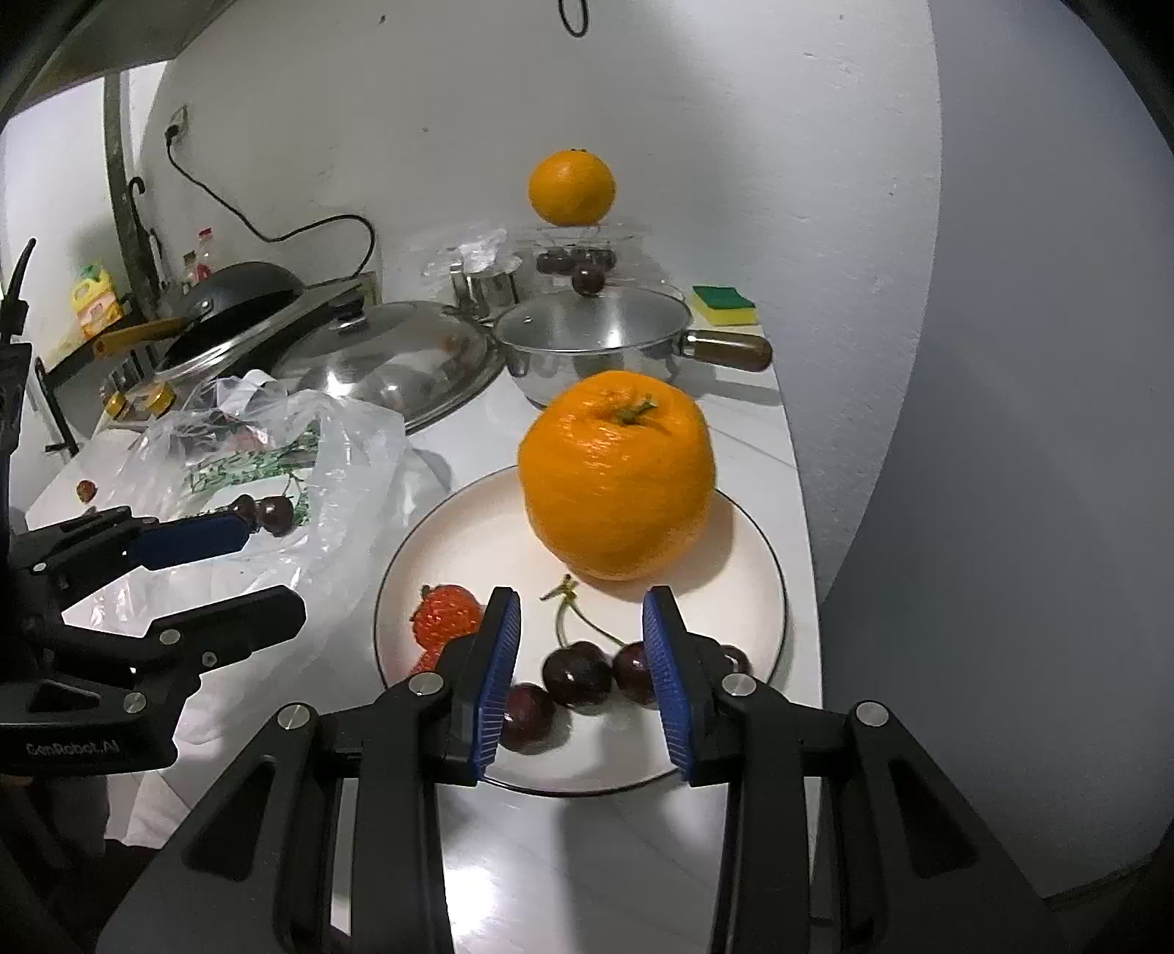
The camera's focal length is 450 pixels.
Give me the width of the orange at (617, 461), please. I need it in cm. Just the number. 8.0
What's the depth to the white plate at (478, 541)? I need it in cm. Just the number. 24.8
